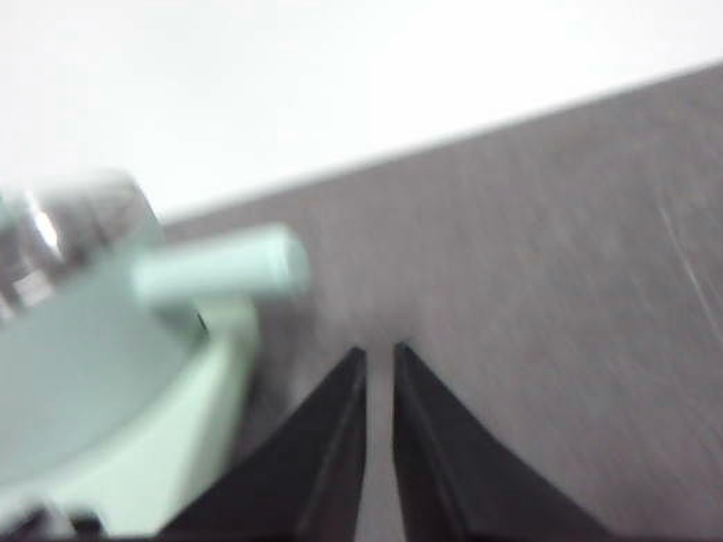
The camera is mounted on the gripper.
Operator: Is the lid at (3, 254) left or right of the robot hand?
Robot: Left!
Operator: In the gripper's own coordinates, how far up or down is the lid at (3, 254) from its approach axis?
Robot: Down by 6.0 cm.
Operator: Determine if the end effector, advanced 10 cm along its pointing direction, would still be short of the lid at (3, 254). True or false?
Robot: True.
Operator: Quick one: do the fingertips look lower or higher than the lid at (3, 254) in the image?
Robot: Lower.
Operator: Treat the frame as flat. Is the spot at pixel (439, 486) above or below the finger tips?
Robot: Below.
